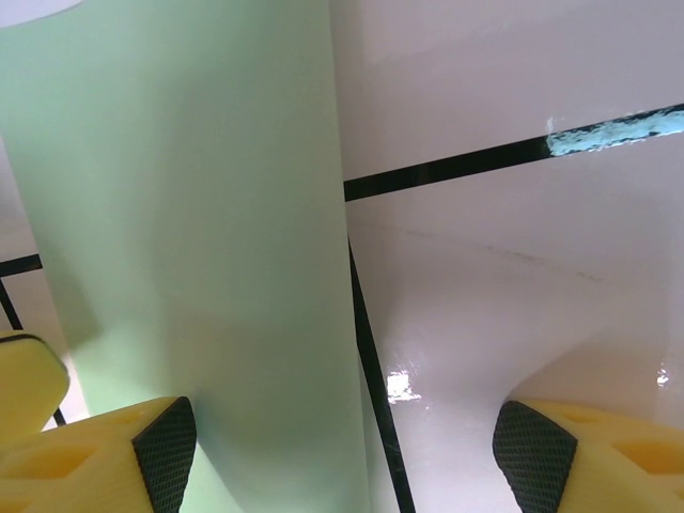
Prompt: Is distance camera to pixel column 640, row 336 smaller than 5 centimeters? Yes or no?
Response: no

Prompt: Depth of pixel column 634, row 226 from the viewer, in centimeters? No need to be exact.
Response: around 7 centimeters

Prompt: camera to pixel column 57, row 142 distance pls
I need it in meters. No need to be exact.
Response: around 0.10 meters

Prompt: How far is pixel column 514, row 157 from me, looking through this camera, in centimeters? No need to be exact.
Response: around 7 centimeters

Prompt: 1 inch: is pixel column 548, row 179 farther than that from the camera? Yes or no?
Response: yes

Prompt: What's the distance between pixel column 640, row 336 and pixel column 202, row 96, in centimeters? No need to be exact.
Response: around 10 centimeters

